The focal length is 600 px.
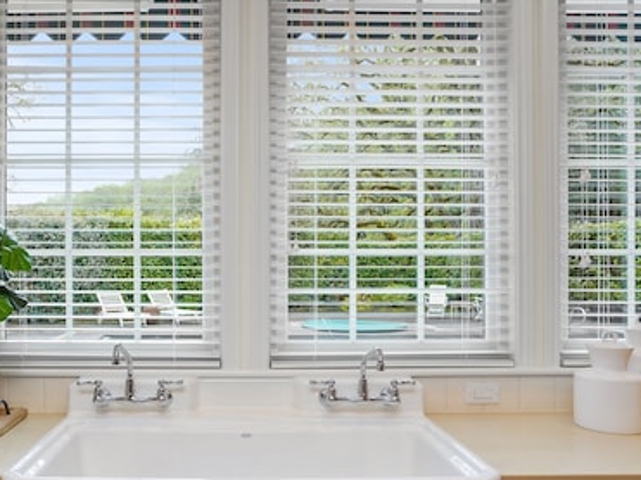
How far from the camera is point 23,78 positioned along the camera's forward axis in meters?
1.96

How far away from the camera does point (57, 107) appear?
1.98 metres

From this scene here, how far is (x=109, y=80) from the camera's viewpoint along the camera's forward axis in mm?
1988

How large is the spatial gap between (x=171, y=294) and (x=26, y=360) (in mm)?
545

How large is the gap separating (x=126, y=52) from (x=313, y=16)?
66 centimetres

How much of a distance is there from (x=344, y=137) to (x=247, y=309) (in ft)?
2.23

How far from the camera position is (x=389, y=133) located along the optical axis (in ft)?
6.87

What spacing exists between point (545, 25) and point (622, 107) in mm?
395

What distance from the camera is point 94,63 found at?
1.98 m

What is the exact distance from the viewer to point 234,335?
201cm

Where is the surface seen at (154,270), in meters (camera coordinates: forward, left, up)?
(2.02, 0.58, -0.10)

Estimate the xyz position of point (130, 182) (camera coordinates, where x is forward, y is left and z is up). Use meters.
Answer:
(2.01, 0.66, 0.20)

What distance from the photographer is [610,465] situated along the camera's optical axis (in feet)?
5.33

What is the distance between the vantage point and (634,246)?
221cm

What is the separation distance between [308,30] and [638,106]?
46.0 inches

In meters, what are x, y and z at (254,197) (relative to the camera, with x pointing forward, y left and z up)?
(2.01, 0.23, 0.14)

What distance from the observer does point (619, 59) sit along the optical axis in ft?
7.19

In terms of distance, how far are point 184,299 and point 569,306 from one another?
1.34 metres
